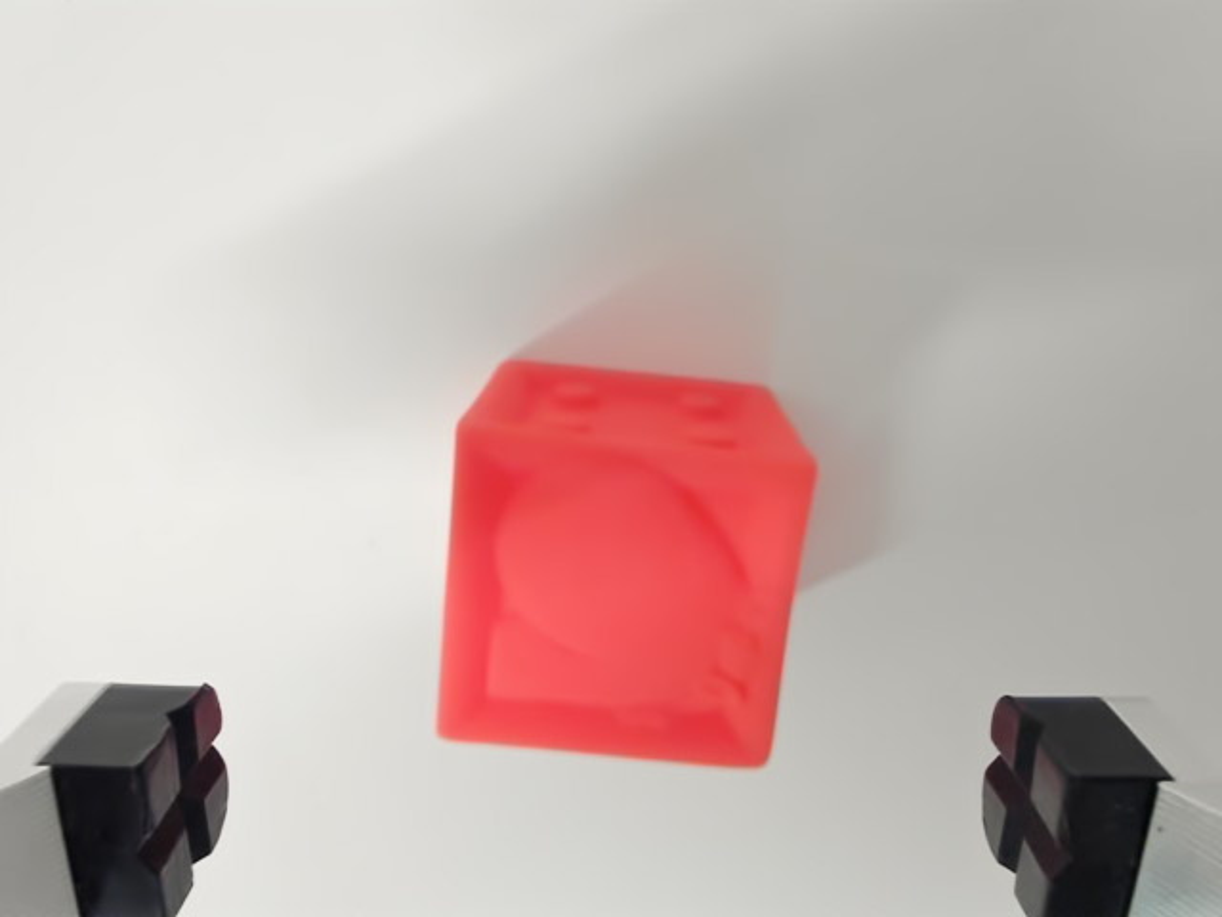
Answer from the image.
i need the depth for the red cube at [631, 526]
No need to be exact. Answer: 15 centimeters
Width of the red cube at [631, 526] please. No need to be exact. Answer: 5 centimeters
